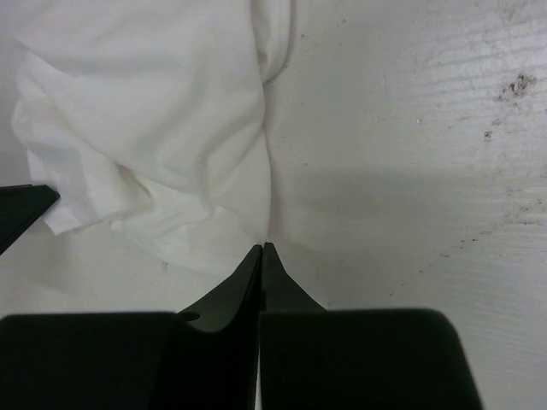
### How big is the depth gap between point 107,280 and point 135,153? (Unit: cm) Answer in a sentence.
Relative to point 135,153, point 107,280 is further back by 7.8 centimeters.

### Please tell me the depth of point 33,181 as seen from the camera. (Unit: cm) Answer in a sentence.
Measured from the camera, point 33,181 is 22.8 centimeters away.

### Which of point 59,146 and point 154,148 is the camera farther from? Answer in a sentence.
Ranking point 59,146 and point 154,148 by depth, the farther comes out as point 59,146.

### Could you check if point 138,97 is closer to the camera than 10 centimeters? Return a boolean.
False

